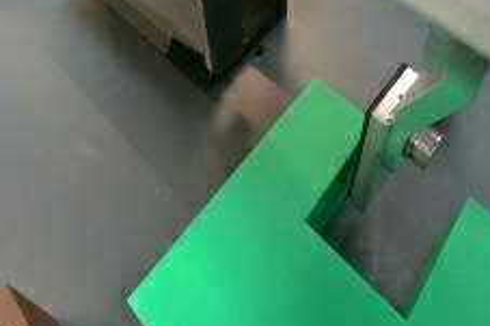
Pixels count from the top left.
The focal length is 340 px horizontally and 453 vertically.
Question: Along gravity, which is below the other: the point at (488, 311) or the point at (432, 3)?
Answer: the point at (488, 311)

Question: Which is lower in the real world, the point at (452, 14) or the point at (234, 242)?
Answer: the point at (234, 242)

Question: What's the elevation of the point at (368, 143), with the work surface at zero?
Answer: approximately 3.9 centimeters

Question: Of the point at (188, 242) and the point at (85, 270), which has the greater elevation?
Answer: the point at (188, 242)

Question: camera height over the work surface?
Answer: approximately 13.4 centimeters

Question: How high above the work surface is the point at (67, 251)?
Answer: approximately 0.0 centimeters

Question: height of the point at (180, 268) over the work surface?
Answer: approximately 3.0 centimeters

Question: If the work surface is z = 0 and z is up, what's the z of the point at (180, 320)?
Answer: approximately 3.0 centimeters

